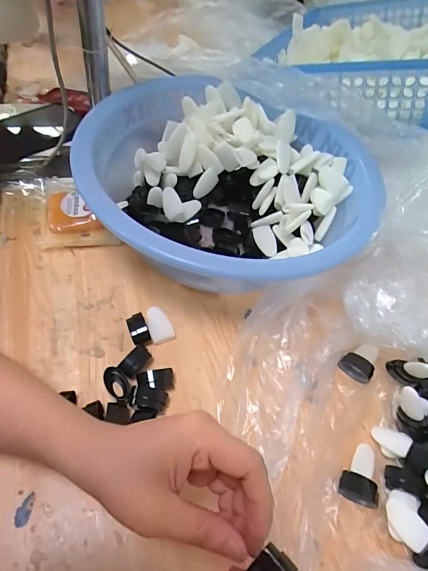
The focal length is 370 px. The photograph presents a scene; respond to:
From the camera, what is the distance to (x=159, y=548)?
11.13 inches

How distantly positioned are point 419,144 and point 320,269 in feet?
0.892

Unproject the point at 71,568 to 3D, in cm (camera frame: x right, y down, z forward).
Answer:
(-10.1, 20.2, 26.3)

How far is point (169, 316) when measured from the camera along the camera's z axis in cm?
40.3

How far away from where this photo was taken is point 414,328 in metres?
0.348

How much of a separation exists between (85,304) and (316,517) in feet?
0.972

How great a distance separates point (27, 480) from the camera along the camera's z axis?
29.7cm

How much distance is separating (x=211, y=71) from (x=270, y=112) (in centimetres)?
10.0

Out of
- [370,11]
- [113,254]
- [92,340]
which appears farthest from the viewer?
[370,11]

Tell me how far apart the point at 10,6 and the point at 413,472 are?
597mm

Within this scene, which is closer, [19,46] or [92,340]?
[92,340]

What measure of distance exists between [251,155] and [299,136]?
0.335 feet

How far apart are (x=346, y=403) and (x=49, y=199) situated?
0.407 meters

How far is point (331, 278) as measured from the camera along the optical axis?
0.405m

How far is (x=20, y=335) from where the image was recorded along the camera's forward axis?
375 mm

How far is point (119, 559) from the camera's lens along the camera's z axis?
0.271m

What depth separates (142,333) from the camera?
381mm

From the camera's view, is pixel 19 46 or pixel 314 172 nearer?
pixel 314 172

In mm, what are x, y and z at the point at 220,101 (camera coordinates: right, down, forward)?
(10, -262, 526)

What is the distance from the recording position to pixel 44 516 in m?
0.284

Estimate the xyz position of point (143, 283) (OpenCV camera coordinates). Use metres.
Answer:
(-0.082, -0.002, 0.431)

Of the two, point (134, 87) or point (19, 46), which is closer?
point (134, 87)

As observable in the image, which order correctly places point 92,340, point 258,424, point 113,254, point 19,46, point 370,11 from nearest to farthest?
1. point 258,424
2. point 92,340
3. point 113,254
4. point 19,46
5. point 370,11
